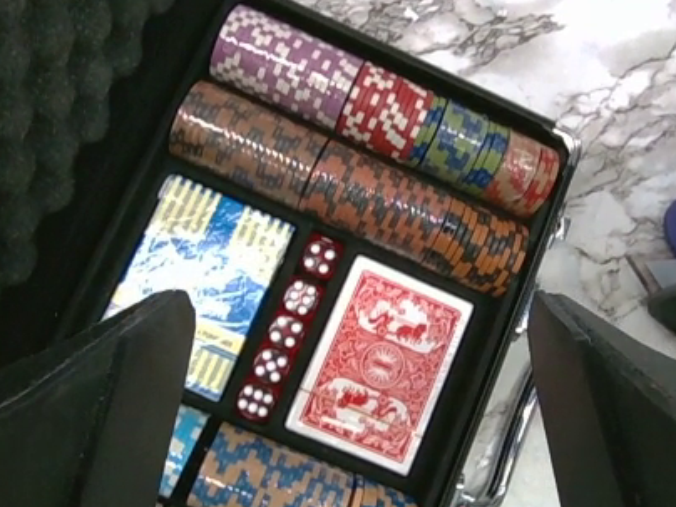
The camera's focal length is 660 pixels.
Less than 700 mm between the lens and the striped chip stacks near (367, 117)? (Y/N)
Y
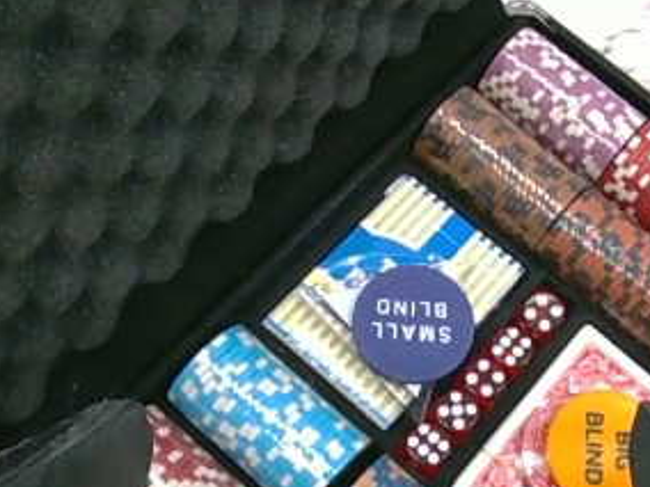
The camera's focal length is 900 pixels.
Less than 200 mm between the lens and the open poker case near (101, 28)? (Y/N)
N
